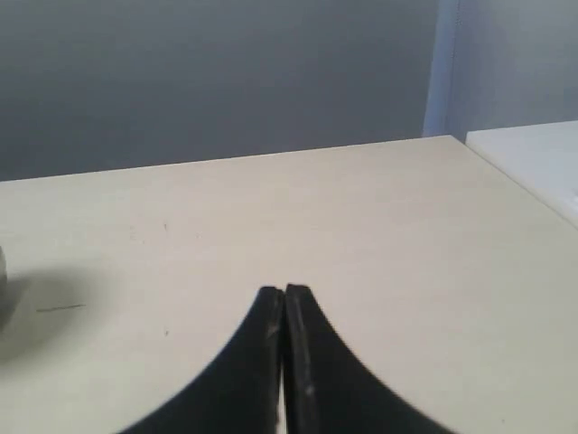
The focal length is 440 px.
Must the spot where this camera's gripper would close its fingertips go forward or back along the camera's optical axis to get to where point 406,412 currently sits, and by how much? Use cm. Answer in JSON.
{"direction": "back", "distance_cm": 5.6}

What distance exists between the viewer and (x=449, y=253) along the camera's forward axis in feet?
1.47

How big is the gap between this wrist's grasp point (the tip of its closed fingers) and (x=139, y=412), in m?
0.25

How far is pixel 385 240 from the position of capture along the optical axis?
47.4cm

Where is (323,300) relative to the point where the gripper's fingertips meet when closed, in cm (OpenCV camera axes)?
(3.3, 6.0, 27.8)

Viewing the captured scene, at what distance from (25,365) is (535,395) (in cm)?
37.9

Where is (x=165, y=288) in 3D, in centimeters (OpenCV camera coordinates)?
(-11.6, 8.7, 42.6)

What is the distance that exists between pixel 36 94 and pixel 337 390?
0.85 metres

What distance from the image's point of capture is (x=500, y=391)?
0.31 m

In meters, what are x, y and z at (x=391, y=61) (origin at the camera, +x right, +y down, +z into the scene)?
(0.197, -0.258, 0.848)

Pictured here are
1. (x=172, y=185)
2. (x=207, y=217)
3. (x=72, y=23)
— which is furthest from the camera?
(x=72, y=23)

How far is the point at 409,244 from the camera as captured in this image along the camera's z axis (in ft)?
1.52

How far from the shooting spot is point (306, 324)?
0.306 feet

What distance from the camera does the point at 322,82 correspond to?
0.84 meters

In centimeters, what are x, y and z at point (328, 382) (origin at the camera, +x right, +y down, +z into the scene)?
(0.7, 3.0, 7.3)

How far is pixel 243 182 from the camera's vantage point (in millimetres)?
611

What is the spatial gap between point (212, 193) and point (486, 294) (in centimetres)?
34.7

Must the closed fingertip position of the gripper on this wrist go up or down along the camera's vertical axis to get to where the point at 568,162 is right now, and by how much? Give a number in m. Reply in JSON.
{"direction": "up", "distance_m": 0.079}

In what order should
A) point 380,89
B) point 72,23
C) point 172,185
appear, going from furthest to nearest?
point 380,89 → point 72,23 → point 172,185

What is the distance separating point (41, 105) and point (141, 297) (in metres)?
0.53

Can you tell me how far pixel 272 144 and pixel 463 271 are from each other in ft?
1.75

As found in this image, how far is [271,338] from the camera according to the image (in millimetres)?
88

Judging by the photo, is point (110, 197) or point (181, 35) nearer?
point (110, 197)

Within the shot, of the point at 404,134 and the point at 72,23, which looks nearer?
the point at 72,23

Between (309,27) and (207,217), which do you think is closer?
(207,217)

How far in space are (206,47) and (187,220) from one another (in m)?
0.38

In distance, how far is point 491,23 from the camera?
2.587ft
